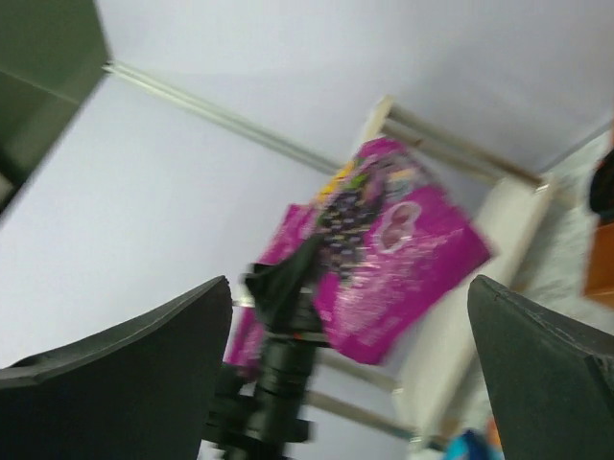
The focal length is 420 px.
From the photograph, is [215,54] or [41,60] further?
[41,60]

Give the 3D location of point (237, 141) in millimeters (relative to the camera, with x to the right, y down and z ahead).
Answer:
(-160, -208, 996)

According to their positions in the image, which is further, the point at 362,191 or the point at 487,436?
the point at 487,436

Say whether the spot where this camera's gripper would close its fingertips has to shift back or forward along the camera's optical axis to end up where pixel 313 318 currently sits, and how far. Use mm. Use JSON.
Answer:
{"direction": "forward", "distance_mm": 195}

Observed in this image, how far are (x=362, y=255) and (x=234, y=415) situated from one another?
0.205 metres

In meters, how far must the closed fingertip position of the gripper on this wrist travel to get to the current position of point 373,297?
0.132

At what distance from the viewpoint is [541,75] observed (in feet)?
2.006

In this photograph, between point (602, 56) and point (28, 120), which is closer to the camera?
point (602, 56)

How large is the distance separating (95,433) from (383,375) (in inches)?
32.53

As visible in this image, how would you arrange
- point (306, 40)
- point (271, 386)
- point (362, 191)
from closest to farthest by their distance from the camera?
point (362, 191) < point (271, 386) < point (306, 40)

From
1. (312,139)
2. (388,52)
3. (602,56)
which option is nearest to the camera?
(602,56)

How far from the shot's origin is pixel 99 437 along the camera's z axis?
0.076 m

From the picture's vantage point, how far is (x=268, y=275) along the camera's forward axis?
14.44 inches

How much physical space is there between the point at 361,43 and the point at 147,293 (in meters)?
0.628

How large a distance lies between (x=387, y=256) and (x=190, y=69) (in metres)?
0.792

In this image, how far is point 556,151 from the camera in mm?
723

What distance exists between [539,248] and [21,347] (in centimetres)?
93.6

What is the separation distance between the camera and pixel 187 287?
886mm

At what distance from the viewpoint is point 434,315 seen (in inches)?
31.62

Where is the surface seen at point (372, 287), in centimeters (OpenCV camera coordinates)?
(4.5, 3.8, 27.6)

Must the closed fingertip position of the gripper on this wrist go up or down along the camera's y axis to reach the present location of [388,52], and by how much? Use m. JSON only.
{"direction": "up", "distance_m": 0.319}

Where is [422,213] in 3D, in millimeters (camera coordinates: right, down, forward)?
(75, -11, 263)

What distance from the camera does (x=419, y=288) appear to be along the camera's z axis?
0.853 ft

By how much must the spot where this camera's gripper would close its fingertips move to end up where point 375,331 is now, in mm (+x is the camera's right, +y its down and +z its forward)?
(31, 49, 129)

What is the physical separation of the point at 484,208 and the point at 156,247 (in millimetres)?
668

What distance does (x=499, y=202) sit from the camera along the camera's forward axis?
71.5cm

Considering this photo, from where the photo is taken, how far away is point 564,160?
0.689 m
